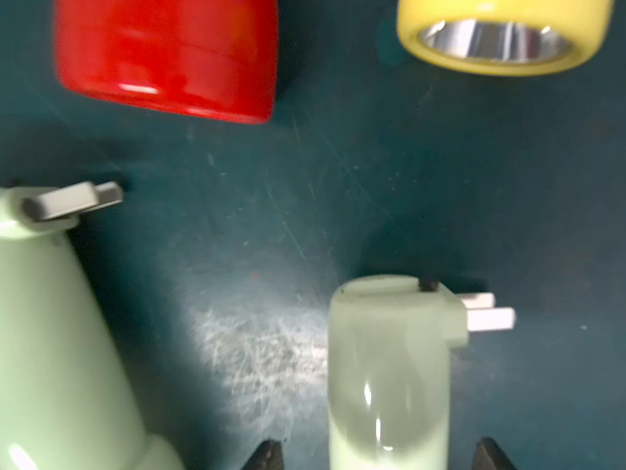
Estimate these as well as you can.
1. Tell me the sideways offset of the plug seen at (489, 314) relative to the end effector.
In the left-right direction, the plug seen at (489, 314) is displaced from the claw by 3.7 cm right.
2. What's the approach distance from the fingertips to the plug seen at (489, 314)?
Projected onto the approach axis, the distance from the fingertips to the plug seen at (489, 314) comes to 3.7 cm.
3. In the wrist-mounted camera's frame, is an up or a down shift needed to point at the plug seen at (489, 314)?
For pointing at the plug seen at (489, 314), the required shift in the wrist image is up.
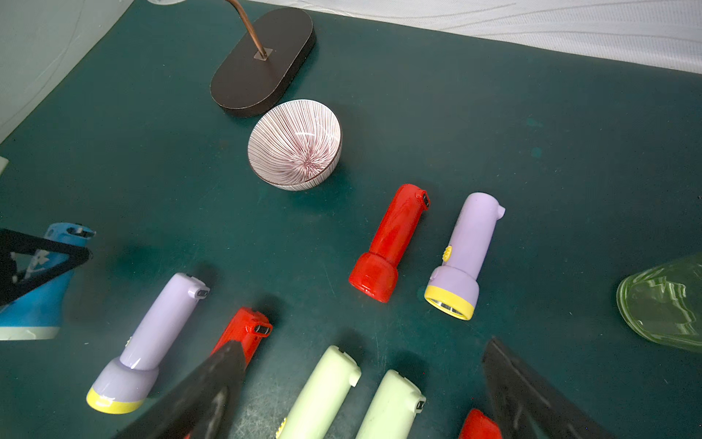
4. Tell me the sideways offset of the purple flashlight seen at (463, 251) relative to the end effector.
In the left-right direction, the purple flashlight seen at (463, 251) is displaced from the claw by 10.4 cm right.
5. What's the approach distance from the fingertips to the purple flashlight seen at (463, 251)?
Projected onto the approach axis, the distance from the fingertips to the purple flashlight seen at (463, 251) comes to 14.6 cm.
